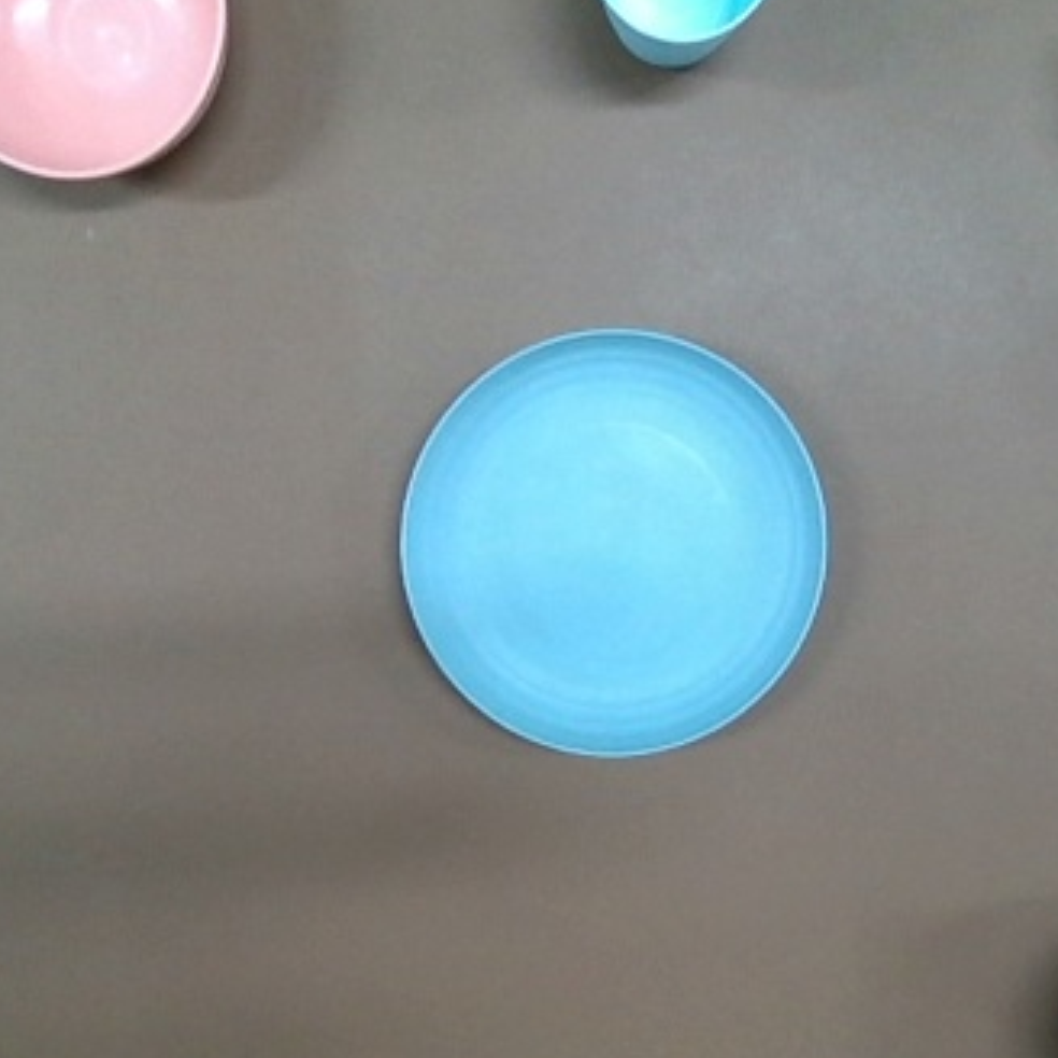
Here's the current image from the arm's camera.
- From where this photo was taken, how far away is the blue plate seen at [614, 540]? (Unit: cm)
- Maybe 60.5 centimeters.
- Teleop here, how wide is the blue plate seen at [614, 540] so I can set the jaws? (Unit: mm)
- Somewhere near 203 millimeters.
